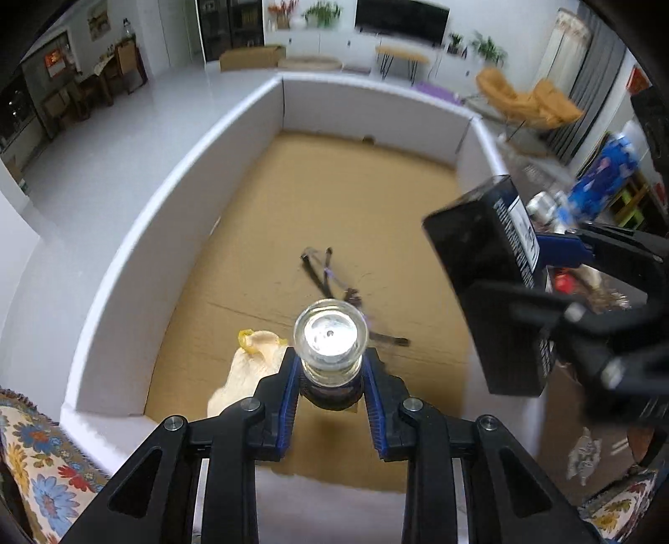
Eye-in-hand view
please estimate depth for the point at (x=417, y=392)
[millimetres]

About 212 mm

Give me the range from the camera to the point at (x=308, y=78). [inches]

About 11.4 in

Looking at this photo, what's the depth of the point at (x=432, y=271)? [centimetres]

About 26.7 cm

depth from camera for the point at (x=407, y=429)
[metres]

About 0.071 m

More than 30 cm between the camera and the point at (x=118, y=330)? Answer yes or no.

No

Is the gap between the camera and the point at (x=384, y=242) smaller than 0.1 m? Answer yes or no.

No

